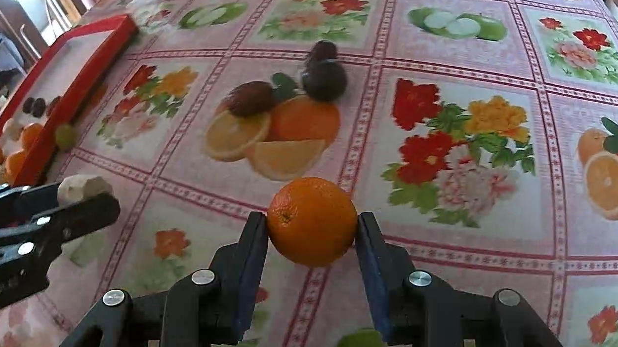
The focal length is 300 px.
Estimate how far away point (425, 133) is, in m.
0.17
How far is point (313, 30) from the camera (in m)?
0.24
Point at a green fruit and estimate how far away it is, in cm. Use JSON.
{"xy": [64, 133], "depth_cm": 21.4}
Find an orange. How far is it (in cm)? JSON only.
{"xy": [311, 217], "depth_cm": 10.8}
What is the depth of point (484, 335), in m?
0.06
